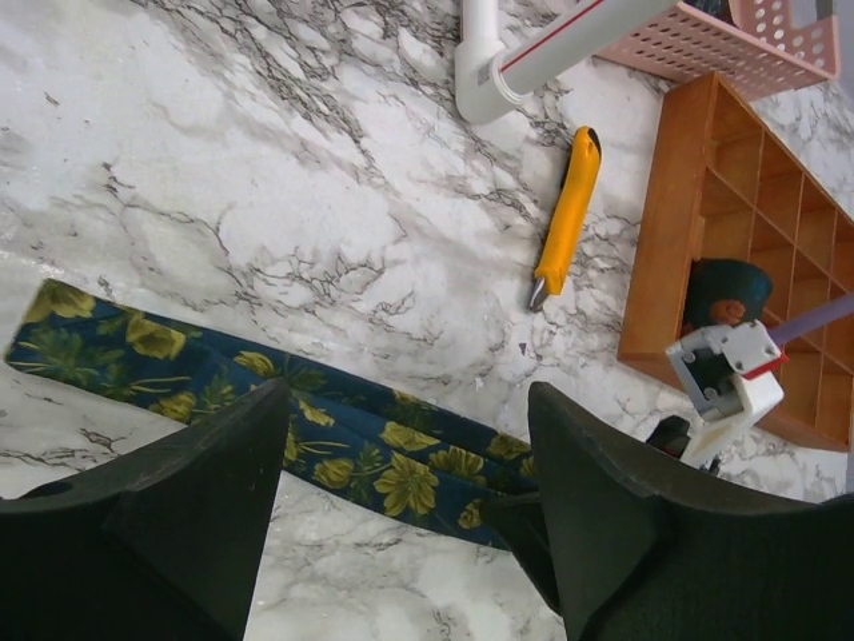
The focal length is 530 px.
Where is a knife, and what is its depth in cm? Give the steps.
Location: (567, 214)
Endpoints: (541, 309), (593, 131)
Span in pixels = √((593 - 541)² + (309 - 131)²) = 185 px
Physical span ≈ 13.7 cm
Distance from the camera = focal length · physical span / span in pixels = 530 · 13.7 / 185 = 39.2 cm
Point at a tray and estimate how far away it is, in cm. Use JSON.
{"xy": [667, 227], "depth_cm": 42.8}
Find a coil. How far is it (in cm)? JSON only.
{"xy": [727, 287], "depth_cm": 38.0}
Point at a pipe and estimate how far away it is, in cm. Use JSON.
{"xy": [481, 80], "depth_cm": 31.3}
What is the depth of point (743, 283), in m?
0.376
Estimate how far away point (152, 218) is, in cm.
24.5
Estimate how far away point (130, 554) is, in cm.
7.1
